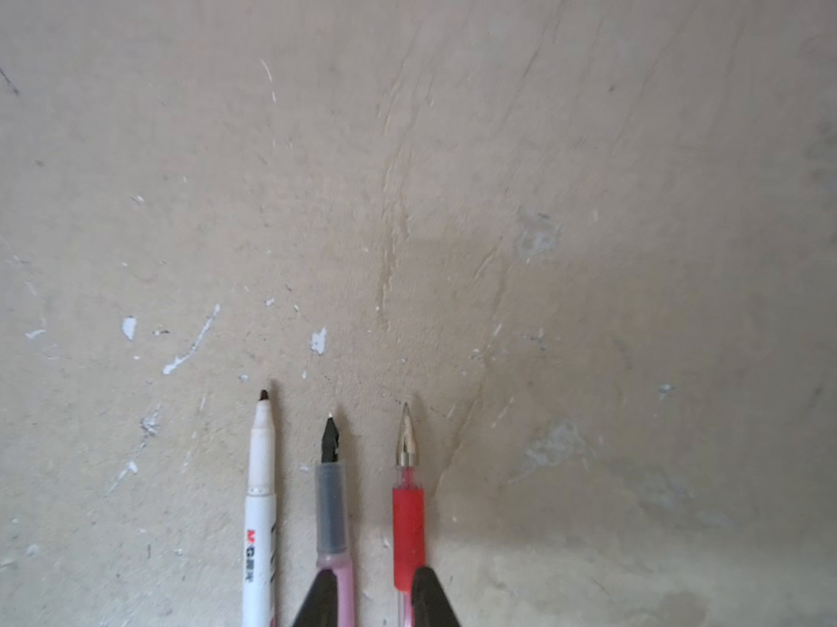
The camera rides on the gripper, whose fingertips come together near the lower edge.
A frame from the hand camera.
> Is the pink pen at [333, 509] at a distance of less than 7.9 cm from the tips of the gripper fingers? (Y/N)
Y
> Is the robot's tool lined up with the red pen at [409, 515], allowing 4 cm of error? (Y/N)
Y
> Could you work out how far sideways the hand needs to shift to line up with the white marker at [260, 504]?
3.6 cm left
